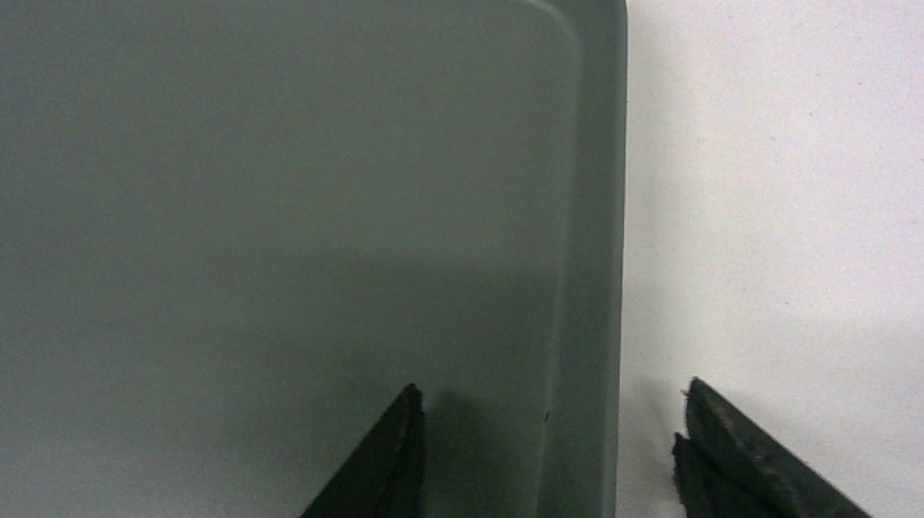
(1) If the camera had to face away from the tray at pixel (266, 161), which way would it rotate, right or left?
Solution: right
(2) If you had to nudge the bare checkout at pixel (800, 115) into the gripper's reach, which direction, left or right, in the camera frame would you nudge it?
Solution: left
